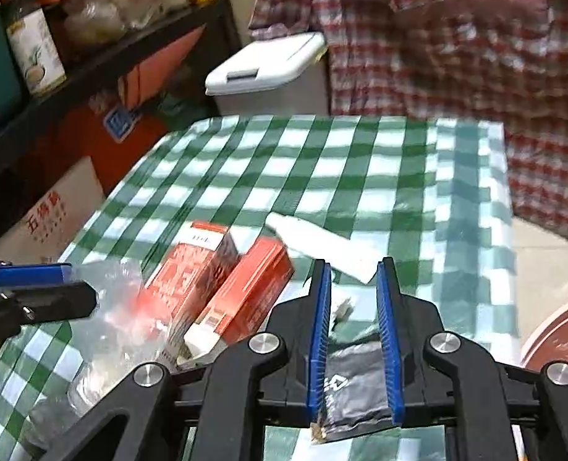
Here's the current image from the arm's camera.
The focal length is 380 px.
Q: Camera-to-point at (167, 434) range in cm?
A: The depth is 6.8 centimeters.
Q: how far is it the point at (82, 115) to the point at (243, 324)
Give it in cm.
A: Best guess: 50.9 centimeters.
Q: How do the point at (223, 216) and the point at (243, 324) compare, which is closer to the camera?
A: Closer: the point at (243, 324)
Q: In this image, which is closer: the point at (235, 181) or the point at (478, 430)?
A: Looks like the point at (478, 430).
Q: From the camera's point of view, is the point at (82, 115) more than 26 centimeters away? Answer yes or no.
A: yes
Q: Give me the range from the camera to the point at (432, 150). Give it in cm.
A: The camera is 38.1 centimeters from the point at (432, 150).
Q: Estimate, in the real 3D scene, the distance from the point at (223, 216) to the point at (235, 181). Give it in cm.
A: Roughly 5.9 centimeters.
